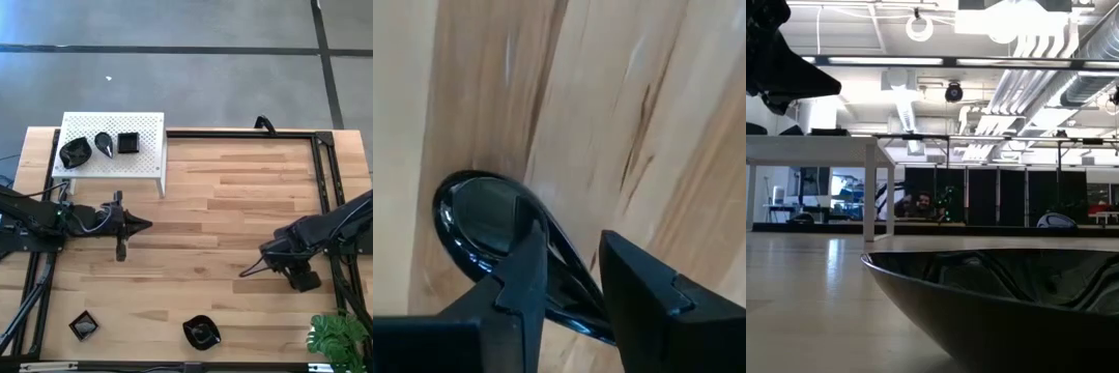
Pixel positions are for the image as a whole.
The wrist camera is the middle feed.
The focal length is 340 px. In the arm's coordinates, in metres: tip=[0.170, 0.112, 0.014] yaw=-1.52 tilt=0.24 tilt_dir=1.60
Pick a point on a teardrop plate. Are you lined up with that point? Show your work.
Teardrop plate: at (482, 216)
Spot straight below the gripper: (587, 210)
Gap right in the picture ≈ -0.041 m
Gap up in the picture ≈ -0.003 m
Picture right, in the arm's axes = (cos(yaw), sin(yaw)) = (cos(-1.52), sin(-1.52)) = (0.051, -0.999)
Picture up, in the arm's axes = (-sin(yaw), cos(yaw)) = (0.999, 0.051)
Move = gap right × picture right + gap up × picture up = -0.041 × (0.051, -0.999) + (-0.003) × (0.999, 0.051) = (-0.005, 0.041) m
Target = tip + move = (0.170, 0.112) + (-0.005, 0.041) = (0.165, 0.153) m
Distance to move = √((-0.005)² + 0.041²) = 0.041 m
Lined up (within 0.02 m)? 0.041 ≥ 0.02, so no
